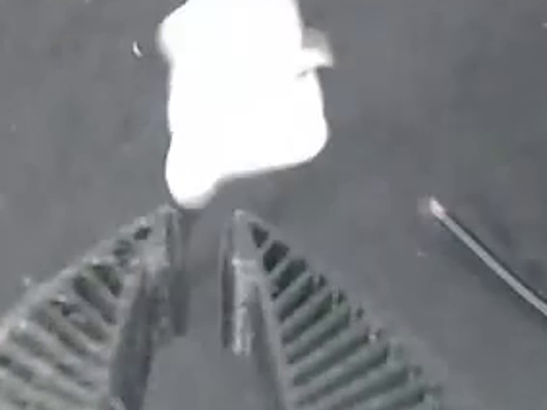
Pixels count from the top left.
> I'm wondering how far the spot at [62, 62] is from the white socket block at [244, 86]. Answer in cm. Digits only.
5.3
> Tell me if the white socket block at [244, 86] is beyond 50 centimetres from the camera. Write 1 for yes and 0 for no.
0
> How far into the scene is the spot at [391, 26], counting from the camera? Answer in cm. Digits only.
25.2
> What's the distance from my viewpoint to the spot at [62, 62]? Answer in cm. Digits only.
25.2
